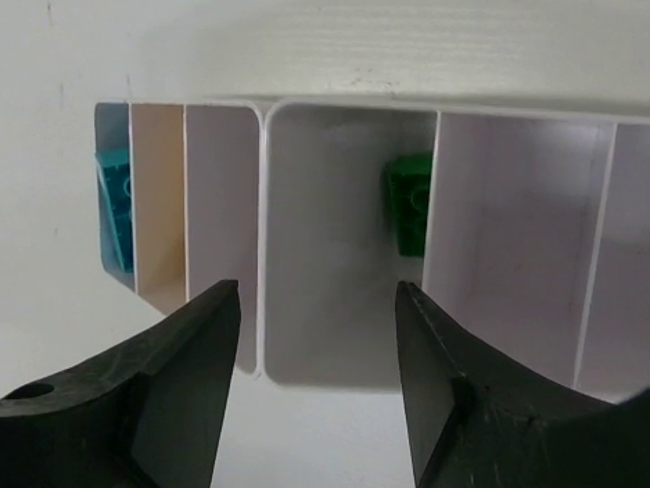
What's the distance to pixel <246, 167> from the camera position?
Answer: 231 mm.
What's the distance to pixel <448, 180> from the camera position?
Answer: 173 mm.
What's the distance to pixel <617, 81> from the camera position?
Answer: 237 mm.
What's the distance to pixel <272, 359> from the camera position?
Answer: 185 mm.
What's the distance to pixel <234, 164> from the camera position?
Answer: 226 mm.
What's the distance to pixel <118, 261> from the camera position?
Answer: 294 mm.
